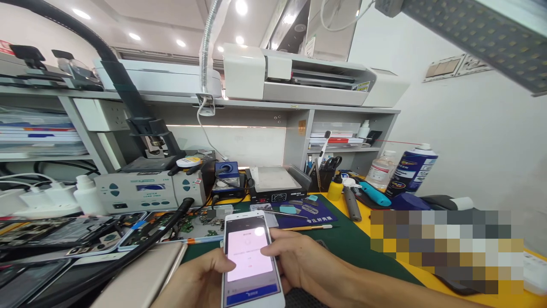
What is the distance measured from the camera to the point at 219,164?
0.43 meters

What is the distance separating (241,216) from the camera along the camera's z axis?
9.39 inches

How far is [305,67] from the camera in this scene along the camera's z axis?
1.529 ft

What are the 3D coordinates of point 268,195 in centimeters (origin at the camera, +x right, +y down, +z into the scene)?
(-0.8, 14.7, 36.2)

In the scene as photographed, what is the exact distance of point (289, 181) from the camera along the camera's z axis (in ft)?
1.35

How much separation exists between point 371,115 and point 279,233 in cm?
59.6

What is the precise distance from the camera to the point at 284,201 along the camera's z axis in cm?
37.7

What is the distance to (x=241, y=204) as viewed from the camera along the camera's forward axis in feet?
1.24

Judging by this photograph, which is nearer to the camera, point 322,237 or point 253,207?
point 322,237

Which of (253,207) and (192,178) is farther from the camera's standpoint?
(253,207)

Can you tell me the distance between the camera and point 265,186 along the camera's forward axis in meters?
0.38

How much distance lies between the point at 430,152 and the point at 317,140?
28.4 cm

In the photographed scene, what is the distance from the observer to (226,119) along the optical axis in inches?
20.58

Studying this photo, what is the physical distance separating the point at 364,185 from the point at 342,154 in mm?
220

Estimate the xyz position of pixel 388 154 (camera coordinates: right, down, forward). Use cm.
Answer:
(39.1, 0.1, 45.7)

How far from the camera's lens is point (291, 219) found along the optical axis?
1.032 ft

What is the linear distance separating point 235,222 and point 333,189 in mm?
292

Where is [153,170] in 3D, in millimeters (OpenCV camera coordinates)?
(-257, 46, 299)

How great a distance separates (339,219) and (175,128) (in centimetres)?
62.1

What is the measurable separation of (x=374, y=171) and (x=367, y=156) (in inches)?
4.65
